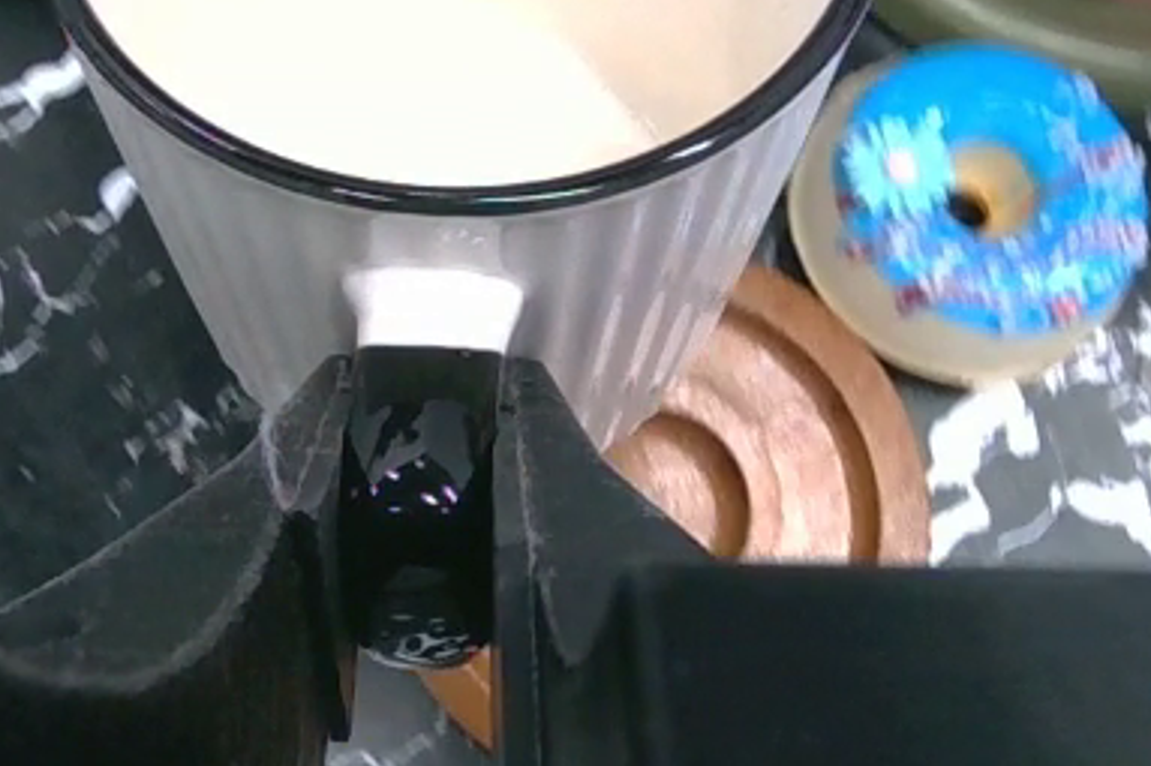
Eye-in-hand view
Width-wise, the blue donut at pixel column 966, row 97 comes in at 60 millimeters.
